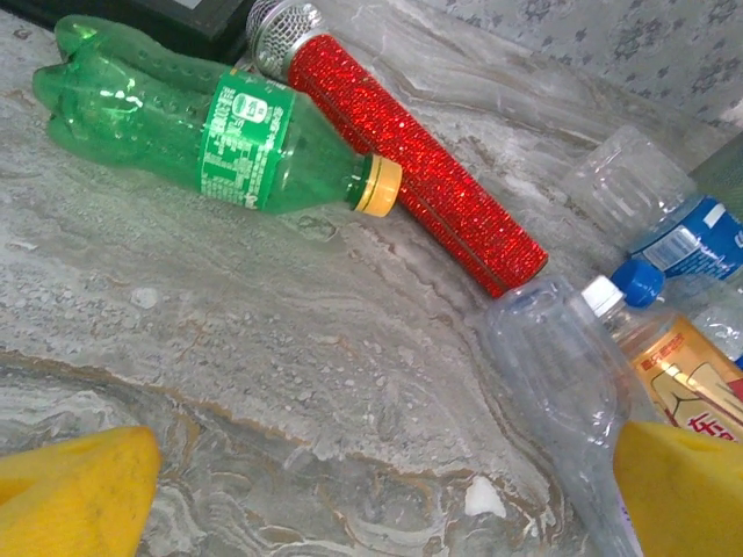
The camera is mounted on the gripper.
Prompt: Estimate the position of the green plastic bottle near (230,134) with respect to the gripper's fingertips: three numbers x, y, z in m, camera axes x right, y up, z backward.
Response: (-0.063, 0.096, -0.099)

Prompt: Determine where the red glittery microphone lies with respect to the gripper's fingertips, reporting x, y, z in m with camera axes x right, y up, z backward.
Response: (-0.051, 0.170, -0.167)

